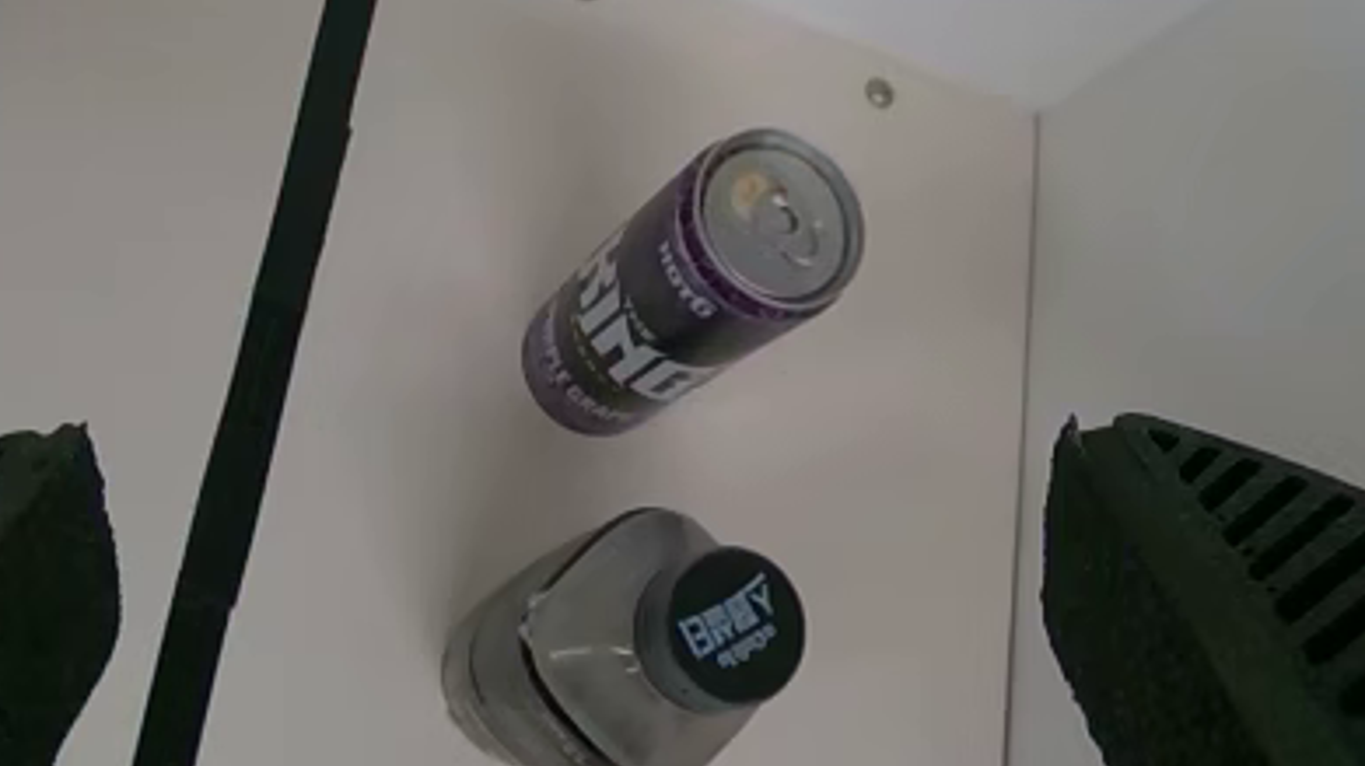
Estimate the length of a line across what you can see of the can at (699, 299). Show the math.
Actual size ≈ 5.2 cm
Opposite edges: (629, 222), (747, 351)
Apparent size = √((747 - 629)² + (351 - 222)²) = 175 px
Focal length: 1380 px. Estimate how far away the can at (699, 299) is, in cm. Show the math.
Depth = focal length × actual size / apparent size = 1380 × 5.2 / 175 = 41.0 cm
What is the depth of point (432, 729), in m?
0.460
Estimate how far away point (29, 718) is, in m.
0.099
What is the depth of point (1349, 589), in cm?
8.6
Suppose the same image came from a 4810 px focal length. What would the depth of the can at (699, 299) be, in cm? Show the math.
Depth = focal length × actual size / apparent size = 4810 × 5.2 / 175 = 142.9 cm
